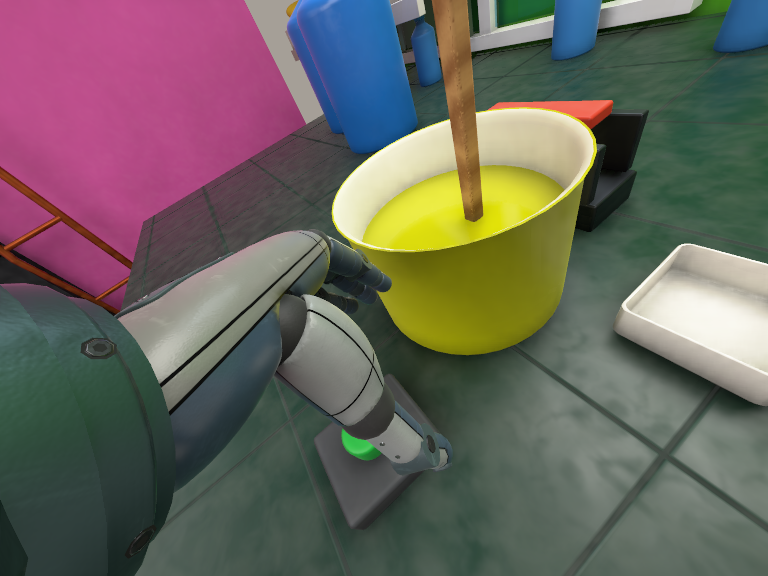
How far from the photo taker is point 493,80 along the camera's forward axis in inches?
38.91

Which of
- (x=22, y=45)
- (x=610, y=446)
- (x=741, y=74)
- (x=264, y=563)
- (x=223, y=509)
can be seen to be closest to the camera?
(x=610, y=446)

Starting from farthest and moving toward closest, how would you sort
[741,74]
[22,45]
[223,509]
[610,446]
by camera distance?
1. [22,45]
2. [741,74]
3. [223,509]
4. [610,446]

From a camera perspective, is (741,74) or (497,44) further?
(497,44)

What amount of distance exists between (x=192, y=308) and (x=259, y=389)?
24 millimetres

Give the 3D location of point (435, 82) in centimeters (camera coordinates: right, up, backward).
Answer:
(23.2, 92.4, -122.0)

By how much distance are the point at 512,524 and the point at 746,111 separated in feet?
2.455

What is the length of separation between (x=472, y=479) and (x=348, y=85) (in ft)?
3.108

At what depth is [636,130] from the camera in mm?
360

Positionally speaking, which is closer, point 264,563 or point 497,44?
point 264,563

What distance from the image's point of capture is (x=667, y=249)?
35.0 centimetres

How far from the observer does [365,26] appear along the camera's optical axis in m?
0.697

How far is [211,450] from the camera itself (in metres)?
0.058

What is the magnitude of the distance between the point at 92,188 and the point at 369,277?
1.864 metres

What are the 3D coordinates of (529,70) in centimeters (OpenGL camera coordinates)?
(49.9, 74.6, -93.1)

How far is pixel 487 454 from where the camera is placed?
27.4cm

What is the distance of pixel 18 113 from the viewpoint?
1.101 metres

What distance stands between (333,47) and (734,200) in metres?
0.876

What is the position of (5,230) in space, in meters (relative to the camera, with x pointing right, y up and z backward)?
(-1.711, 0.260, -1.226)

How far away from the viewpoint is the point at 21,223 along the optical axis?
1.242 m

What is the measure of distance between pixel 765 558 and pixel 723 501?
3.1 cm

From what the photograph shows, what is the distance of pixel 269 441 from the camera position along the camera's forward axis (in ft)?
1.195
